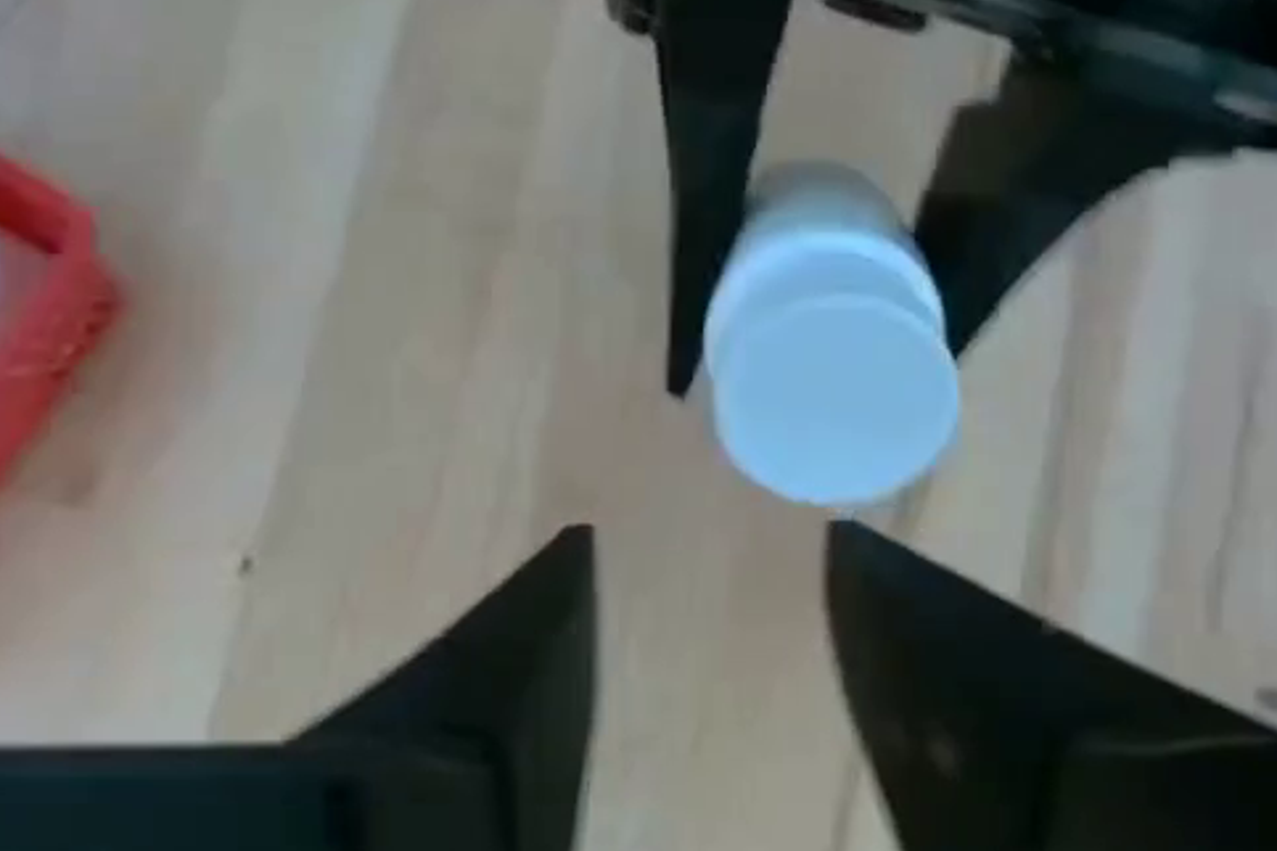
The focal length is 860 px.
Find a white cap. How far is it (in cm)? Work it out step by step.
Pixel: (834, 373)
Edge pixels: (710, 366), (942, 341)
Size in the image = sqrt((942 - 710)**2 + (366 - 341)**2) = 233 px
Real size ~ 3.2 cm
Distance from the camera = focal length * real size / size in the image = 860 * 3.2 / 233 = 11.8 cm
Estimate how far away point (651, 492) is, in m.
0.260
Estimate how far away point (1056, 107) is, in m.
0.138
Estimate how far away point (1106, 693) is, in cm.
6.2
